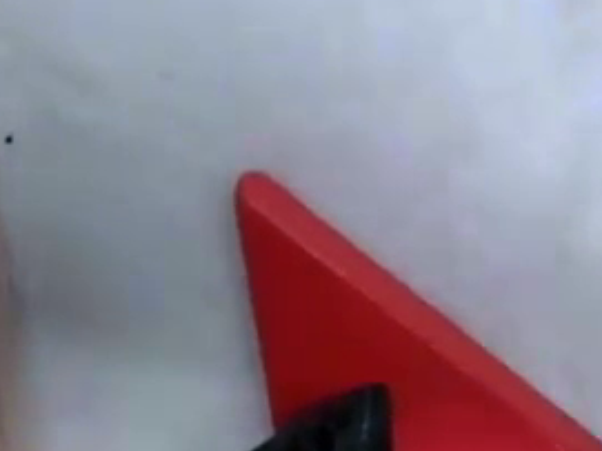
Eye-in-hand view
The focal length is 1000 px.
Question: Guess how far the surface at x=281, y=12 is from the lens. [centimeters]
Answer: 11.1

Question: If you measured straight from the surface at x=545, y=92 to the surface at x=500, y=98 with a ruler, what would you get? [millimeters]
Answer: 5

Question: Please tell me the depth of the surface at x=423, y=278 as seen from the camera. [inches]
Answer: 4.9

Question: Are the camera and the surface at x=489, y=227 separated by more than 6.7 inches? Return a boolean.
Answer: False

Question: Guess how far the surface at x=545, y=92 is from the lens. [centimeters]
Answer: 10.9

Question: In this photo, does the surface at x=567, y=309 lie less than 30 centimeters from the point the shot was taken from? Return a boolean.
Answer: True

